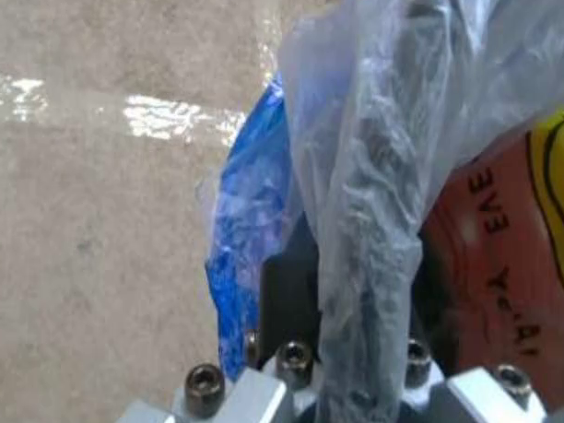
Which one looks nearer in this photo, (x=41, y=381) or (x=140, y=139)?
(x=41, y=381)

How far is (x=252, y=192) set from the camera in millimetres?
171

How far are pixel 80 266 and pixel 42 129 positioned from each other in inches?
4.92

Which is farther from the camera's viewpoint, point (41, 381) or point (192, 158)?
point (192, 158)

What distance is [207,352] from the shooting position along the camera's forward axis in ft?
1.524

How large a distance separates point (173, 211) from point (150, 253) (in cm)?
4.6

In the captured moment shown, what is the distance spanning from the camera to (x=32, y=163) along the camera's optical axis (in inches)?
18.52

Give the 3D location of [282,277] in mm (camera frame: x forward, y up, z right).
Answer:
(125, -14, 0)

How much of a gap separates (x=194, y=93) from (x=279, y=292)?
0.481m

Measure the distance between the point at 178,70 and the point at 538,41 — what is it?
1.669 feet

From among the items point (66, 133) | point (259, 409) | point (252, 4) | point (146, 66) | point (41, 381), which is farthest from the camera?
point (252, 4)

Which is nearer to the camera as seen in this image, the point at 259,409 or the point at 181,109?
the point at 259,409

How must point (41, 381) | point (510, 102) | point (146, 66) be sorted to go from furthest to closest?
point (146, 66)
point (41, 381)
point (510, 102)

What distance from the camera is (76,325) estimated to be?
431 mm

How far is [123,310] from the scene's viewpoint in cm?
45.1

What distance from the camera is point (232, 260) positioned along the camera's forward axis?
0.557 ft

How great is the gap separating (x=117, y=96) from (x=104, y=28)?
3.01 inches

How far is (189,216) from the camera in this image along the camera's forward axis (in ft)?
1.673

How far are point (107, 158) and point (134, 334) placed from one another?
15.3 centimetres

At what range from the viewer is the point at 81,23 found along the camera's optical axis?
1.798 ft

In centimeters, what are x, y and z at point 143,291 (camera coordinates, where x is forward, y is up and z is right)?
(46.3, -6.2, -14.2)

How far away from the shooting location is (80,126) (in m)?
0.502

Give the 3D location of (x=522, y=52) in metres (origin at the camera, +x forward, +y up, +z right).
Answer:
(0.119, 0.031, 0.063)
